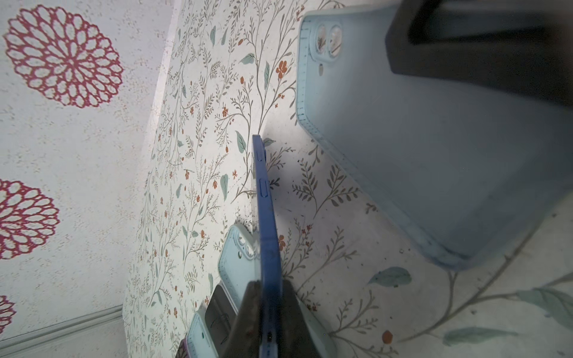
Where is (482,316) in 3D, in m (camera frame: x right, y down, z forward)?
(0.105, 0.064, 0.099)

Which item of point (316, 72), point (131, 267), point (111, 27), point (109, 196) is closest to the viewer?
point (316, 72)

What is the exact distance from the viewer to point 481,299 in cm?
9.9

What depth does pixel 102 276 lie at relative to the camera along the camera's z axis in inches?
25.33

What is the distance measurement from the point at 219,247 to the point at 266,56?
0.231m

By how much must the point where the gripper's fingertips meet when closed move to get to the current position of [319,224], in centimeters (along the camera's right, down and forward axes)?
(4.2, -1.5, 7.1)

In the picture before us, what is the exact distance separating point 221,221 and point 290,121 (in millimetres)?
158

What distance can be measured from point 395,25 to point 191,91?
1.197 ft

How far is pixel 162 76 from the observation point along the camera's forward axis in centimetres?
50.4

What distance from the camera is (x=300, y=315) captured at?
0.228 ft

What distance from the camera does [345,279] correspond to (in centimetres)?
14.7

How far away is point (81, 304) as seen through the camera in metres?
0.642

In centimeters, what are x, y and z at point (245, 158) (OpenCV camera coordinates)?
(-3.0, -2.2, 24.2)

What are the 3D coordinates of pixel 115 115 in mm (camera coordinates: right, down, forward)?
(-375, -142, 492)

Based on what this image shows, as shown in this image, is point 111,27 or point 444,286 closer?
point 444,286

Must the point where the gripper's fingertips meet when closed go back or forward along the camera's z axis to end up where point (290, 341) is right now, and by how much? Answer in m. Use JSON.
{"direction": "back", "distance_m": 0.034}

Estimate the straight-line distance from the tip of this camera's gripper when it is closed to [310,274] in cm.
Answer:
8.5

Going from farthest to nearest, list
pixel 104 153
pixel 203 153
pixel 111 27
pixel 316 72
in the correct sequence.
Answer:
pixel 104 153
pixel 111 27
pixel 203 153
pixel 316 72

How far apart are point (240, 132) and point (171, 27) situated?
0.408m

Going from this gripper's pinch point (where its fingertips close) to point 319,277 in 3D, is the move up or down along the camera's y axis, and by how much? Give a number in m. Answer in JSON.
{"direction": "down", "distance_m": 0.025}

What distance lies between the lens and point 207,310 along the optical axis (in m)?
0.265

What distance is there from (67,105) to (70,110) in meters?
0.011

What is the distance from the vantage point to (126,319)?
62.6 cm

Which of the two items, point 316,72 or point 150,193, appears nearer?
point 316,72

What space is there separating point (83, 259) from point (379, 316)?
778 millimetres

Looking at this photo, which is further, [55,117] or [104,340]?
[104,340]

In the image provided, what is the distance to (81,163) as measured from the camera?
492 mm
